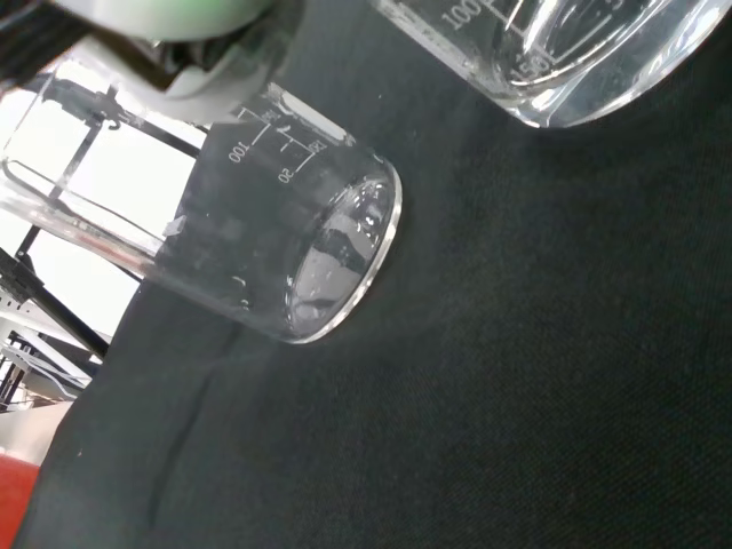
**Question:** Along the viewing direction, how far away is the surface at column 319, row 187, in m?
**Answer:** Approx. 0.19 metres.

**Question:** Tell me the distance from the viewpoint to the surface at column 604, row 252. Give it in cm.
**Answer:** Approx. 12 centimetres.

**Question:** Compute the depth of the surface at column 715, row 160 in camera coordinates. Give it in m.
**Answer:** Approx. 0.11 metres.

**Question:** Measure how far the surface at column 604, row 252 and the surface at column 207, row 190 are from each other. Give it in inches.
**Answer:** Approx. 4 inches.

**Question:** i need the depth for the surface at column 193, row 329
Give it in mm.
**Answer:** Approx. 305 millimetres.

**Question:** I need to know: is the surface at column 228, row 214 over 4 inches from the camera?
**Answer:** Yes.

